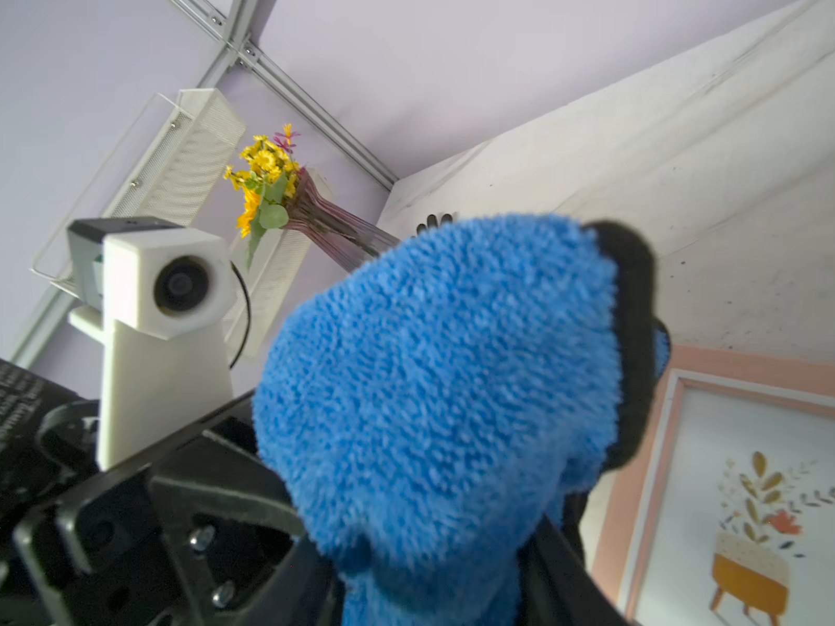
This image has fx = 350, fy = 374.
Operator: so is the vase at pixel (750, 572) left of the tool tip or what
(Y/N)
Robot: N
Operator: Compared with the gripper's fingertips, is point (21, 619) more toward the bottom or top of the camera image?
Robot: Point (21, 619) is closer to the bottom edge than the gripper's fingertips.
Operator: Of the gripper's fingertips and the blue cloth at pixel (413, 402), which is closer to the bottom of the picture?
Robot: The gripper's fingertips are closer to the bottom edge than the blue cloth at pixel (413, 402).
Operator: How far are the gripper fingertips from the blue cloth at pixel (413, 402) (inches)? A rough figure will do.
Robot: Approximately 2 inches.
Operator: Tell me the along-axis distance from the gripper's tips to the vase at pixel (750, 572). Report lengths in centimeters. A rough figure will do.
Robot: Around 5 centimeters to go.
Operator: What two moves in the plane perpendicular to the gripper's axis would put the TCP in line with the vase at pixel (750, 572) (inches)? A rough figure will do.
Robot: Move the gripper 7 inches right and 5 inches down.
